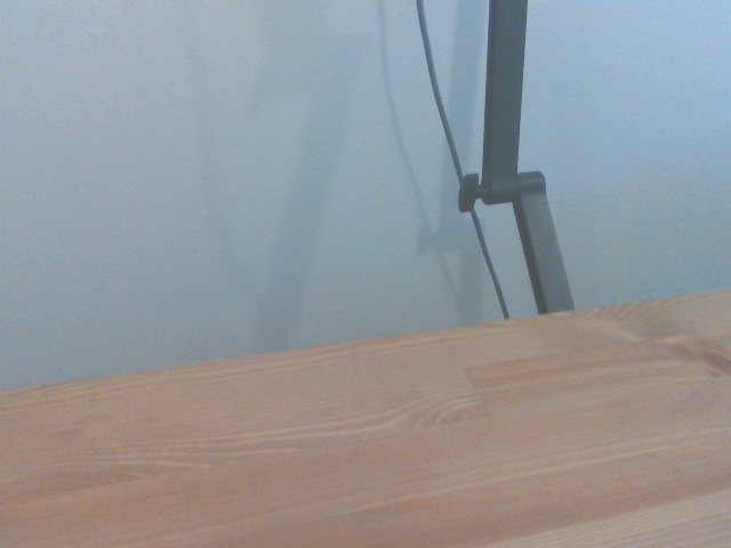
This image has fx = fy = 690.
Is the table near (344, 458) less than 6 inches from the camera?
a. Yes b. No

b.

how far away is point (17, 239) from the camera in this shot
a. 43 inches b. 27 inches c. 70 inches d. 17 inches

b.

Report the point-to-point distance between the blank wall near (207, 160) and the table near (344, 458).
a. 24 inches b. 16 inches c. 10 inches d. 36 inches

b.

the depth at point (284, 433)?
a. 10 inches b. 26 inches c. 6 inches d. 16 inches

d.

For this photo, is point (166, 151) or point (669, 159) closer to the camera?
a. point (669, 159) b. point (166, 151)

b.

